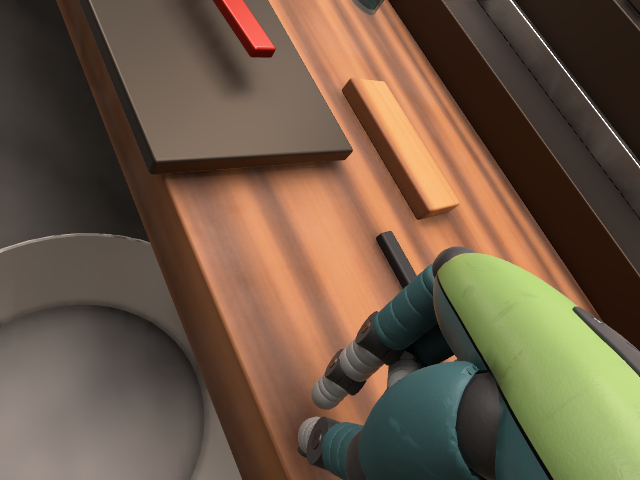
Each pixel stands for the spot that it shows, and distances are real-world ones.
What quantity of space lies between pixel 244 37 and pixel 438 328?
201mm

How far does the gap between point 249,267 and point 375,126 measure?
17.4cm

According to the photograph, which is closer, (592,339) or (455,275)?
(592,339)

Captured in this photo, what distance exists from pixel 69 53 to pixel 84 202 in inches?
19.19

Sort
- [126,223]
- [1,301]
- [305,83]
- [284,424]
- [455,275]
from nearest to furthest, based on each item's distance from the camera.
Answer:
[455,275] → [284,424] → [305,83] → [1,301] → [126,223]

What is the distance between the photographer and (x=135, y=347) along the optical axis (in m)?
0.88

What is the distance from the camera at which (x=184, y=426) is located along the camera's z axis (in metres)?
0.86

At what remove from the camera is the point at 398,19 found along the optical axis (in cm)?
50.3

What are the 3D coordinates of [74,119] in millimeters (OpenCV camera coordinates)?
(-627, -308, 1075)

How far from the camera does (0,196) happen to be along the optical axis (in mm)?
893

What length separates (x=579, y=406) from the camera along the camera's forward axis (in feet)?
0.24

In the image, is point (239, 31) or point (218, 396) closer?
point (218, 396)

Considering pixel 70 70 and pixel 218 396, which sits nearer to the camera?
pixel 218 396

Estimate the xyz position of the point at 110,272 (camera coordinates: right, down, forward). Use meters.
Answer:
(-0.382, 0.059, 0.767)

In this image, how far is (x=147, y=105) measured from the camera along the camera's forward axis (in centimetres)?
21.4

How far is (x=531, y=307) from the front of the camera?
0.10 m

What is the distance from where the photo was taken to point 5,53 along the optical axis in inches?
41.80

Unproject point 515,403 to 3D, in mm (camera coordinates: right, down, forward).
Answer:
(37, 31, 81)

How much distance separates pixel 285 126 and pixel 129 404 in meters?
0.77

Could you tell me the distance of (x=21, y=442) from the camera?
715 millimetres

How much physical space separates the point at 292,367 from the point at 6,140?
106.6 centimetres

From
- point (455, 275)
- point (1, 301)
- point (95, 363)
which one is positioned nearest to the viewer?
point (455, 275)

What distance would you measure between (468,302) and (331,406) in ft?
0.33
